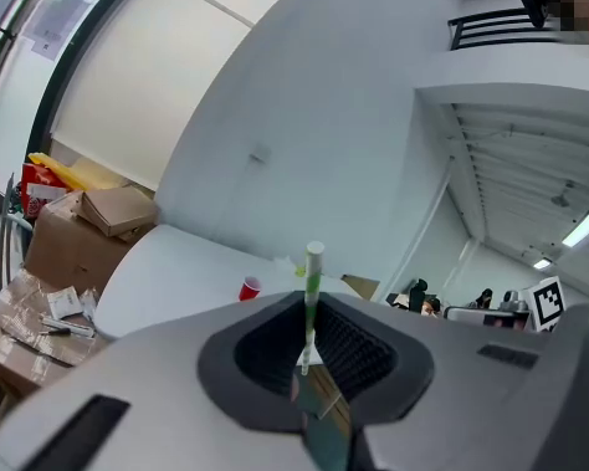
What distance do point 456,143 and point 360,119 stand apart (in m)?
1.534

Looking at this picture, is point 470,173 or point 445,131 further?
point 470,173

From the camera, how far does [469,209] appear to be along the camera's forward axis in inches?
115.83

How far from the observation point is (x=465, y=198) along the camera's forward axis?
102.21 inches

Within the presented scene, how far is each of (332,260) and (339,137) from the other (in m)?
0.889

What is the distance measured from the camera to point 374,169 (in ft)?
4.045

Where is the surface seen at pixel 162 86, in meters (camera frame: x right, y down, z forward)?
(-0.740, -0.766, 0.705)

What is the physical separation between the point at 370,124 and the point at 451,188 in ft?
8.615

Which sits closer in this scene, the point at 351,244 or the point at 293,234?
the point at 293,234

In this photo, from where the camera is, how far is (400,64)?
0.911 metres

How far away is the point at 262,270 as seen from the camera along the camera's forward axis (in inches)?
34.78

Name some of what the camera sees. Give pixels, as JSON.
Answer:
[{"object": "thin green-and-white straw", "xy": [311, 293]}]

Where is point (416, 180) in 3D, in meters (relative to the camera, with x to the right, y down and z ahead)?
(1.204, -0.511, 1.563)

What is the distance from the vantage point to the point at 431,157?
1.542m

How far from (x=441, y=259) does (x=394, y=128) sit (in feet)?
12.505

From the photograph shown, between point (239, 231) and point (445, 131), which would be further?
point (445, 131)

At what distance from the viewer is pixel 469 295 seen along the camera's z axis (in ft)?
14.352

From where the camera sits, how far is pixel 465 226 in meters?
3.860
